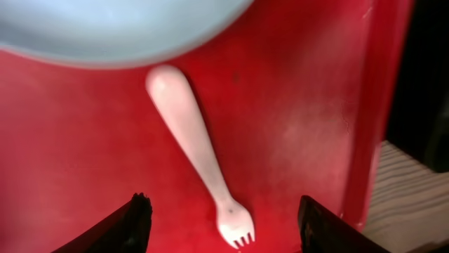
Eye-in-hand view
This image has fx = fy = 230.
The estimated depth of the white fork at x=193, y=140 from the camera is 14.0 centimeters.
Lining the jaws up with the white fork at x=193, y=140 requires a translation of 1.9 centimeters to the left and 0.3 centimeters up.
